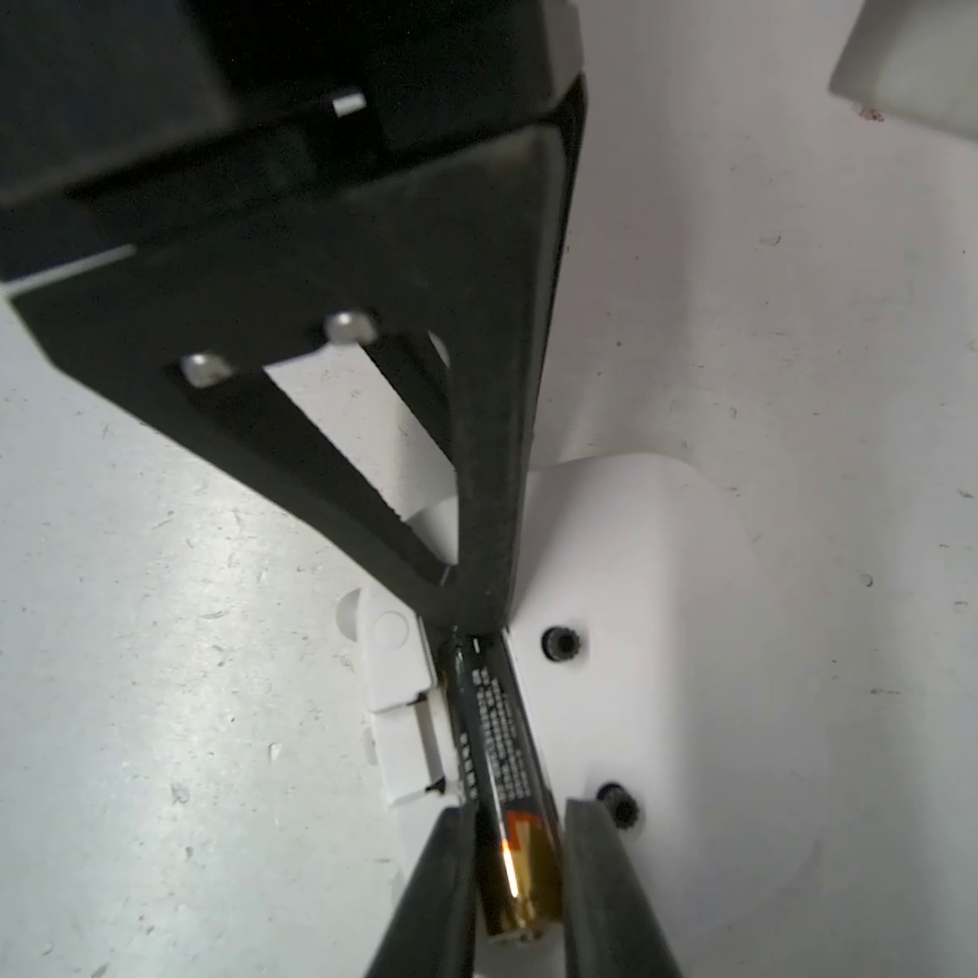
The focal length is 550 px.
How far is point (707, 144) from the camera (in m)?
0.21
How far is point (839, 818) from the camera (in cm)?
14.6
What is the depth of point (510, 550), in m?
0.09
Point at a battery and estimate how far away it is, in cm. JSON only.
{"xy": [500, 768], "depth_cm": 9.9}
